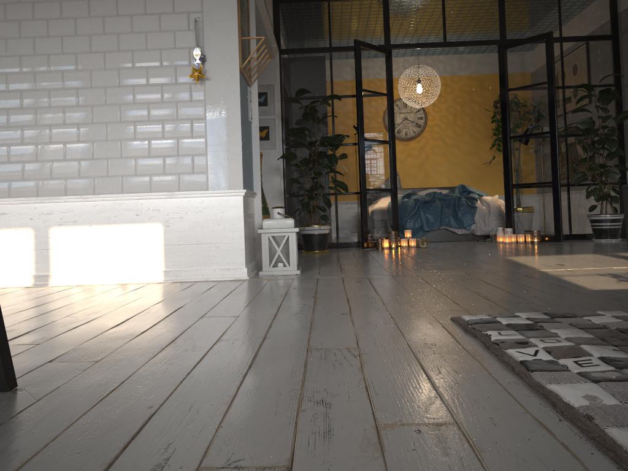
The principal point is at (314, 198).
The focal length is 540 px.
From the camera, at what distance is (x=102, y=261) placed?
3630mm

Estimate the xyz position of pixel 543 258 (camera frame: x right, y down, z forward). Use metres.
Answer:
(1.80, 0.47, 4.26)

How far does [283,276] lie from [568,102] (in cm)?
449

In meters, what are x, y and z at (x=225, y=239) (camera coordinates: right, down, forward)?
(-0.59, 0.27, 3.61)

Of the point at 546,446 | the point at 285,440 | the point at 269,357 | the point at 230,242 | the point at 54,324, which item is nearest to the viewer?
the point at 546,446

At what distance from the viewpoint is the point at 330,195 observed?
6388 mm

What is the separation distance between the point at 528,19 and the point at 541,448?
638 cm

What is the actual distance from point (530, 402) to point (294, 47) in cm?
578

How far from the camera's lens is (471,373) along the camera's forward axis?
1376 mm

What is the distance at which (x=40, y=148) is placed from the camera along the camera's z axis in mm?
3634

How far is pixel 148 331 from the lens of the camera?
6.73ft

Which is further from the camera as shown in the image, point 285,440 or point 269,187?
point 269,187

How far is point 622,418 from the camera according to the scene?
1.01 meters

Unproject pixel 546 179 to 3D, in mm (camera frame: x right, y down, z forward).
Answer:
(2573, -210, 5999)

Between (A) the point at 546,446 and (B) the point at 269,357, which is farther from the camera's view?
(B) the point at 269,357

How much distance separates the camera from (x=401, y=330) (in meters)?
1.91

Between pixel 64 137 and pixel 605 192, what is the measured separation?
5514mm

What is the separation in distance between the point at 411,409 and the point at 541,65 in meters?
5.73

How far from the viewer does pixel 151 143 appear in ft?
11.9

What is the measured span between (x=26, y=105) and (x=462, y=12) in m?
4.86

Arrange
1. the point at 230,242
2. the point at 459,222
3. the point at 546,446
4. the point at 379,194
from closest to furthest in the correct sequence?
the point at 546,446, the point at 230,242, the point at 379,194, the point at 459,222

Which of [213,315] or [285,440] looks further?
[213,315]

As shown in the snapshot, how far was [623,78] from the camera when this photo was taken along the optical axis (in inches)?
247
